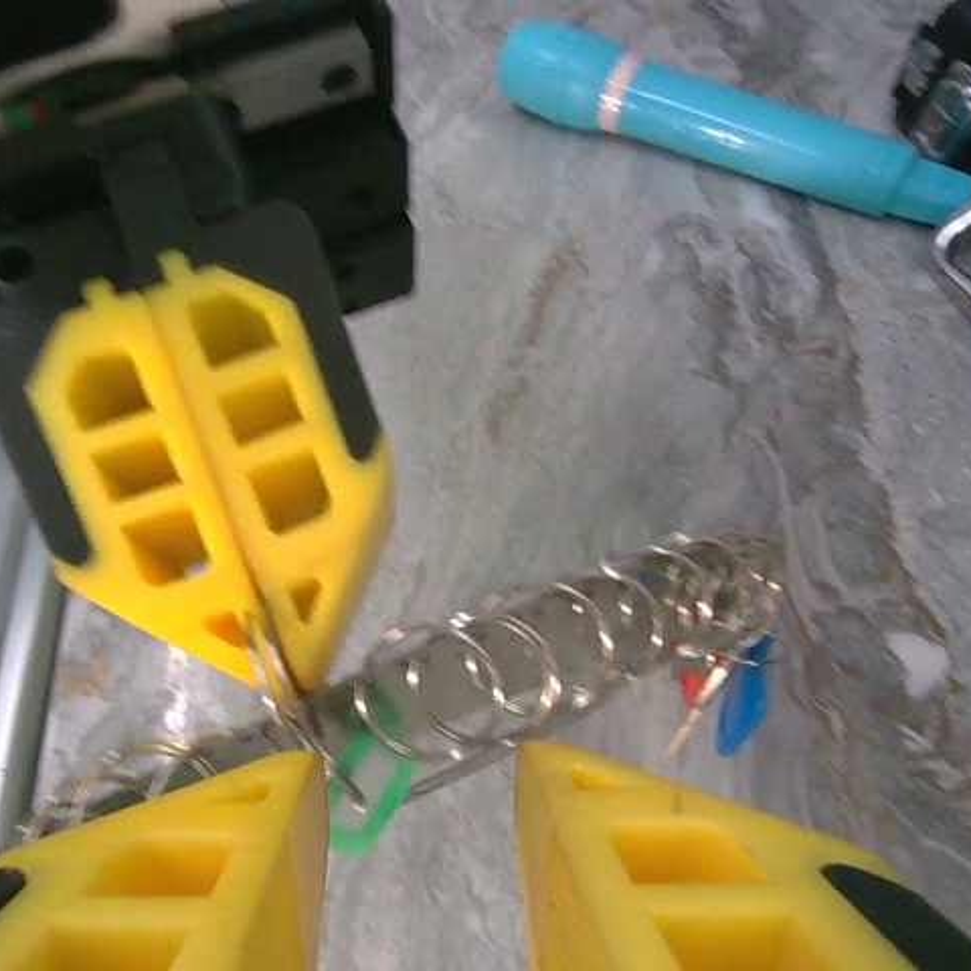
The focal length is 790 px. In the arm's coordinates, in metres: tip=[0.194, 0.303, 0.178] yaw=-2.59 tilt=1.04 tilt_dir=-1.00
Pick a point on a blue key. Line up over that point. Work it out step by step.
Blue key: at (743, 700)
Spot straight below the gripper: (445, 922)
Offset right in the picture: about 0.096 m
Offset up in the picture: about 0.059 m
Picture right, in the arm's axes = (cos(yaw), sin(yaw)) = (cos(-2.59), sin(-2.59)) = (-0.852, -0.524)
Picture up, in the arm's axes = (-sin(yaw), cos(yaw)) = (0.524, -0.852)
Move = offset right * picture right + offset up * picture up = 0.096 * (-0.852, -0.524) + 0.059 * (0.524, -0.852) = (-0.051, -0.101) m
Goal = tip + move = (0.194, 0.303) + (-0.051, -0.101) = (0.143, 0.202) m
Distance to move = sqrt((-0.051)^2 + (-0.101)^2) = 0.113 m
Lined up before moving (within 0.02 m)? 0.113 >= 0.02, so no
